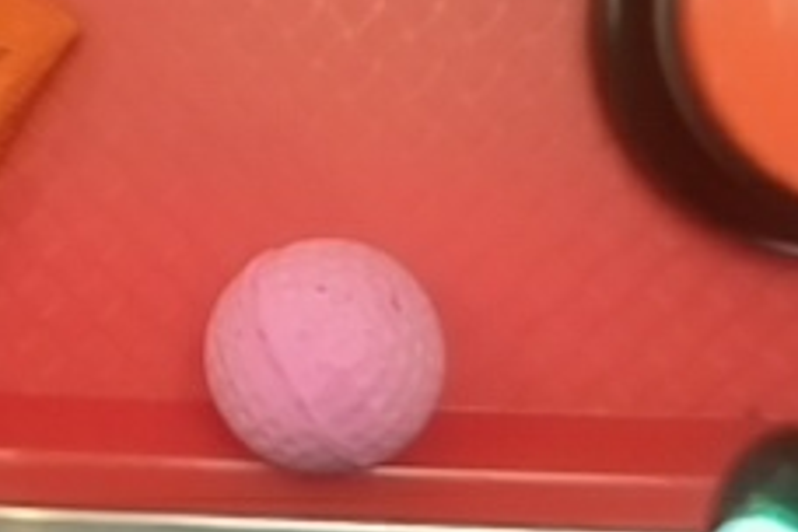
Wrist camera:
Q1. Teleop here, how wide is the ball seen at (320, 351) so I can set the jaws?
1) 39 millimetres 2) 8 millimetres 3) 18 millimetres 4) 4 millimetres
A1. 1

